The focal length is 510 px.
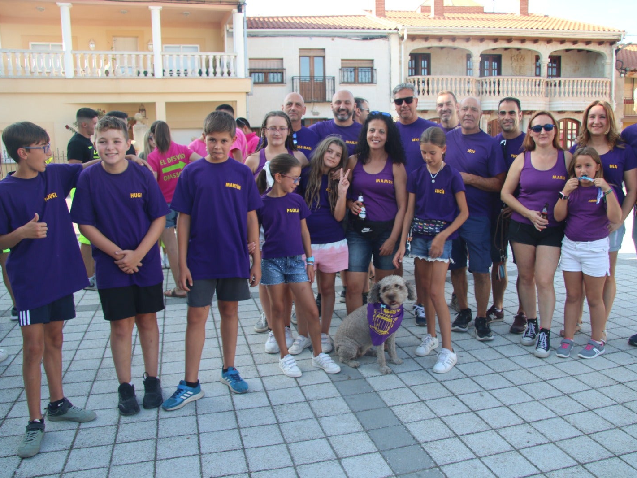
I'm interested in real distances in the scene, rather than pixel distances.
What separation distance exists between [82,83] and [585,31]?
2417 centimetres

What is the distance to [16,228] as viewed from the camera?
10.5 ft

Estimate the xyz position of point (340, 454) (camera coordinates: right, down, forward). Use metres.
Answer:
(0.13, 1.27, 3.01)

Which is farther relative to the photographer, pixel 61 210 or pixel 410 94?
pixel 410 94

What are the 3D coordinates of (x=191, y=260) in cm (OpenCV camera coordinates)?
(-89, 15, 361)

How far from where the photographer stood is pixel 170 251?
6592 millimetres

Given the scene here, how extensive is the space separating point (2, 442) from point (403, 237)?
3224 millimetres

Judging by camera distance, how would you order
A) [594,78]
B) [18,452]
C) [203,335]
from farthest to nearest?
[594,78] → [203,335] → [18,452]

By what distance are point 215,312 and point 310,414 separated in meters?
2.59

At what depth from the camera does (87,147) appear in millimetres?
6308

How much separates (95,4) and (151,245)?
742 inches

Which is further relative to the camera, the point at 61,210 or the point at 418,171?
the point at 418,171

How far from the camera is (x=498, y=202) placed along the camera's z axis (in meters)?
5.07

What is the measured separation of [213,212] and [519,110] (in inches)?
125

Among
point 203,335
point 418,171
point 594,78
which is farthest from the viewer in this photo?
point 594,78

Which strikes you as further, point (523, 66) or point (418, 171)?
point (523, 66)

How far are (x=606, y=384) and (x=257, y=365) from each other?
9.03 ft

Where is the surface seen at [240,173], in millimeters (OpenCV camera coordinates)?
(-555, -471, 3686)

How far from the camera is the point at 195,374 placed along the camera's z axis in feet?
12.1

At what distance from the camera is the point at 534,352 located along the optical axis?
444 centimetres

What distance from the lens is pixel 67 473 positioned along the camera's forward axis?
2876 mm

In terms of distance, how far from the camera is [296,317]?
15.9ft

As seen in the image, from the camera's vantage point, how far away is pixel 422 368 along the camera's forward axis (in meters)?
4.23
